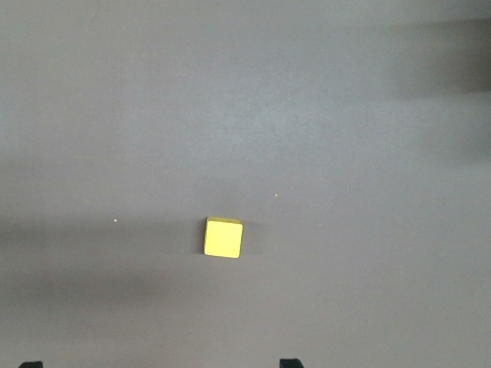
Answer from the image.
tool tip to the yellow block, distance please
about 40.9 centimetres
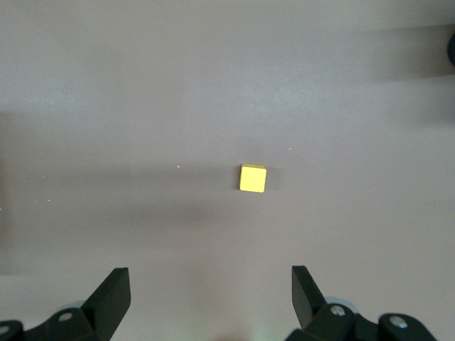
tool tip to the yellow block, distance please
about 40.7 centimetres
